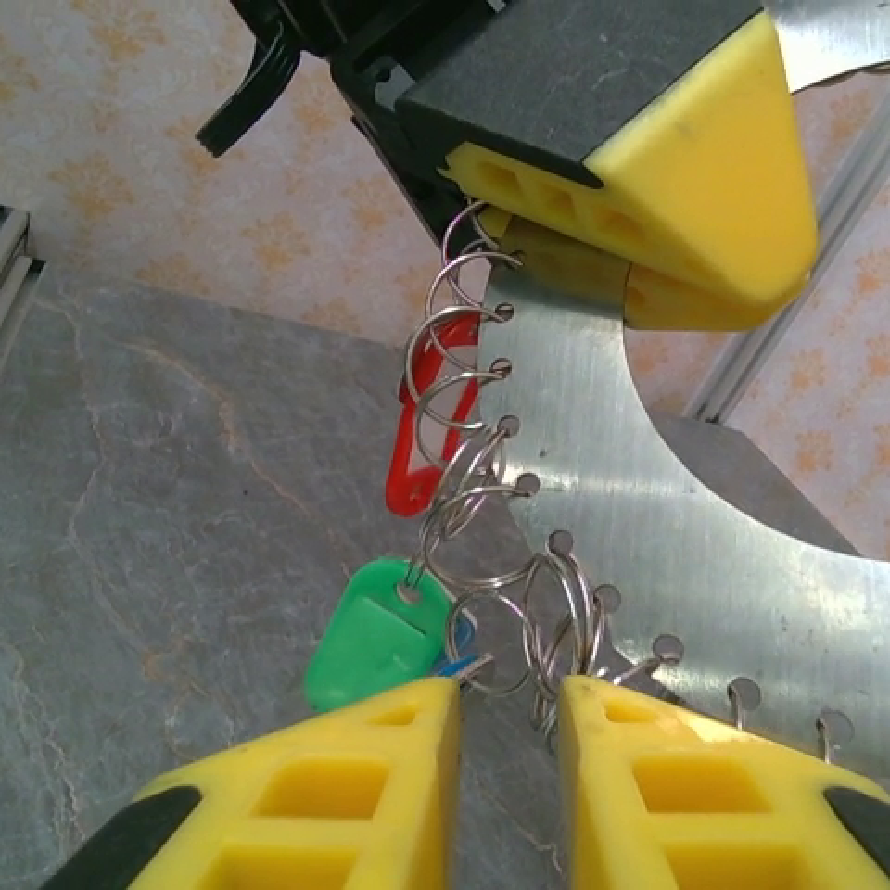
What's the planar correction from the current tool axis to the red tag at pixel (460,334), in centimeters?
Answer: left: 1.0 centimeters, then up: 3.1 centimeters
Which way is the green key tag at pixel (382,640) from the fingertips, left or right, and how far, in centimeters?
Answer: left: 2.4 centimeters
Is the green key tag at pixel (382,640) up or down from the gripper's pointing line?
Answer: down
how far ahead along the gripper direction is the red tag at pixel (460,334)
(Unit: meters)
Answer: 0.061 meters
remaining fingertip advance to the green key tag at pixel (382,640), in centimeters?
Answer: 3.6 centimeters
